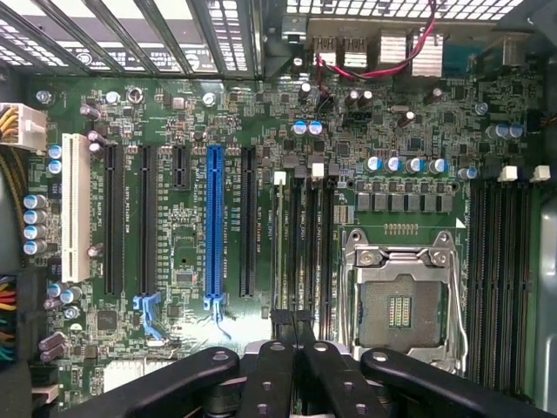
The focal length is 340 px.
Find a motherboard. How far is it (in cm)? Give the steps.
Position in the image: (210, 205)
Edge pixels: (36, 243), (468, 238)
Size in the image = sqrt((468 - 36)^2 + (243 - 238)^2) = 432 px
Actual size: about 27.0 cm
Distance from the camera = focal length * actual size / size in the image = 340 * 27.0 / 432 = 21.2 cm
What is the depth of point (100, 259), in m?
0.212
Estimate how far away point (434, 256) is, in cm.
21.3
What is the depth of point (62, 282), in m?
0.209
